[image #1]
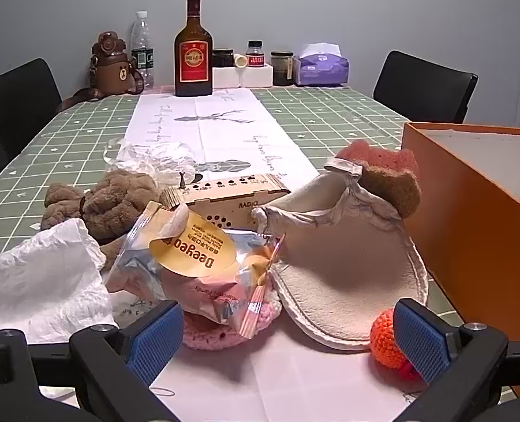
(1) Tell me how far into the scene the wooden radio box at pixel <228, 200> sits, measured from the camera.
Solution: around 0.357 m
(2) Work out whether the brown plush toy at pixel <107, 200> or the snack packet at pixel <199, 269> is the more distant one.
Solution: the brown plush toy
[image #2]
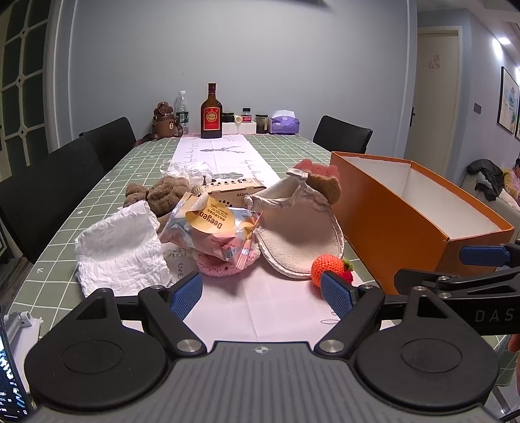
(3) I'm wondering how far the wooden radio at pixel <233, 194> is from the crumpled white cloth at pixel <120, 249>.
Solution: around 0.176 m
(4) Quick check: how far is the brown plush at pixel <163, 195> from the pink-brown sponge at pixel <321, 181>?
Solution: around 0.249 m
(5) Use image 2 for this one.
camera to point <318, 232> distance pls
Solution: around 0.344 m
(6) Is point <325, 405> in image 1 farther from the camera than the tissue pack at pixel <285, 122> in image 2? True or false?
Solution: false
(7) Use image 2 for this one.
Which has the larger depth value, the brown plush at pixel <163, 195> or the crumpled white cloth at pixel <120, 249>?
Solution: the brown plush
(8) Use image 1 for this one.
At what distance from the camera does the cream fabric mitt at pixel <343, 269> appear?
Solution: around 0.342 m
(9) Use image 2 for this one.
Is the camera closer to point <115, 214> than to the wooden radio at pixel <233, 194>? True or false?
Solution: true
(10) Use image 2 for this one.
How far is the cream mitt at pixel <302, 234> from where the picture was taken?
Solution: around 0.340 m
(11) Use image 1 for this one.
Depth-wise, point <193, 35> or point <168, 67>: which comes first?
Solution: point <193, 35>
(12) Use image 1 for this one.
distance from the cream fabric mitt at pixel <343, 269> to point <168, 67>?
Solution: around 1.004 m
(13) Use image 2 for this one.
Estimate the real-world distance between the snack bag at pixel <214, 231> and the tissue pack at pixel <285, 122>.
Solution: around 1.019 m
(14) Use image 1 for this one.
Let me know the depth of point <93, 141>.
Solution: around 0.727 m
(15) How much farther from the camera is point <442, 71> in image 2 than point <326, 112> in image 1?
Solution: 0.760 m
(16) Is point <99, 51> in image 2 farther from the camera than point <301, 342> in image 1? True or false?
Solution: true
